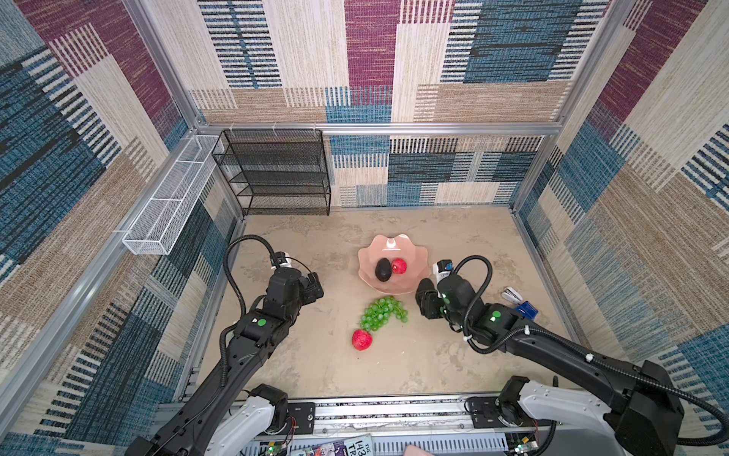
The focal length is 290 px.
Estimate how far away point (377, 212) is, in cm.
123.2
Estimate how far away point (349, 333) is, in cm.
89.0
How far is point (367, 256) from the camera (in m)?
1.033
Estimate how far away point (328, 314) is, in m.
0.935
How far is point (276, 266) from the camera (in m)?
0.669
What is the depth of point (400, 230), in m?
1.164
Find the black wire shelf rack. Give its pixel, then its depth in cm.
(269, 175), 114.1 cm
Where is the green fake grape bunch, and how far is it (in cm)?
(378, 313), 88.8 cm
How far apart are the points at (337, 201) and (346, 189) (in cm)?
7.7
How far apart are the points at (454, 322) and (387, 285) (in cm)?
35.1
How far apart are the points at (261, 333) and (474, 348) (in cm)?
41.3
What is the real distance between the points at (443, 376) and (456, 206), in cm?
72.5
